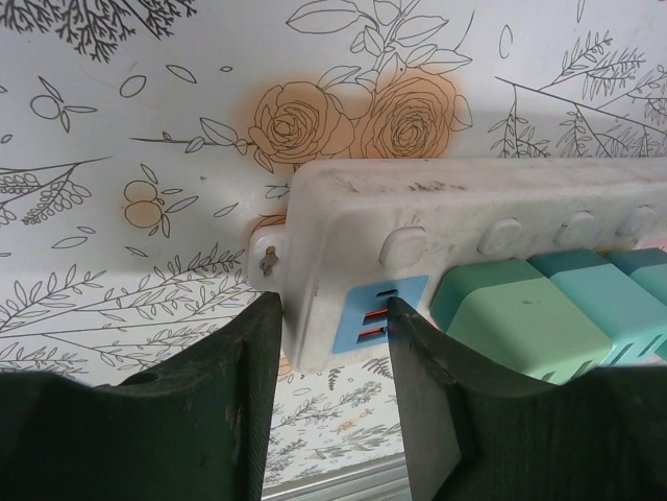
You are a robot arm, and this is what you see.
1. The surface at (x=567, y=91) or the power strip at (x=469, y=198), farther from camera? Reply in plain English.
The surface at (x=567, y=91), it's more distant.
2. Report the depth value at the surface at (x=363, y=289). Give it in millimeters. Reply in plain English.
134 mm, roughly.
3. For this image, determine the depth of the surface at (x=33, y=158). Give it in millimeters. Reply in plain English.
Estimated at 102 mm.
